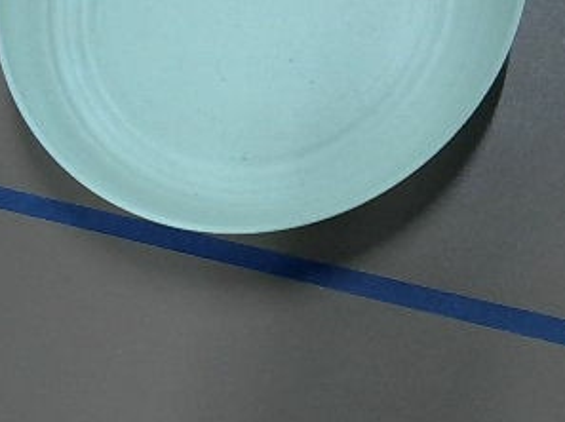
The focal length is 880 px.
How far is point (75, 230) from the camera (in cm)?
40.0
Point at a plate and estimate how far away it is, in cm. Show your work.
Location: (240, 52)
Edge pixels: (0, 55), (505, 55)
Apparent size = 505 − 0 = 505 px
True size ≈ 21.3 cm
Depth = focal length × true size ÷ apparent size = 880 × 21.3 ÷ 505 = 37.1 cm
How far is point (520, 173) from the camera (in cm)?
36.3
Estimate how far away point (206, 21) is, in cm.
39.1
